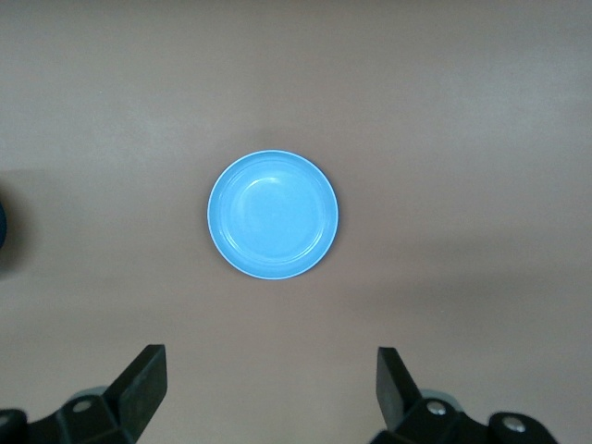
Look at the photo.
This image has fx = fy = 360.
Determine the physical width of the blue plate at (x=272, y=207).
20 centimetres
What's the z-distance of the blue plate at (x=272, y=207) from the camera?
56 centimetres
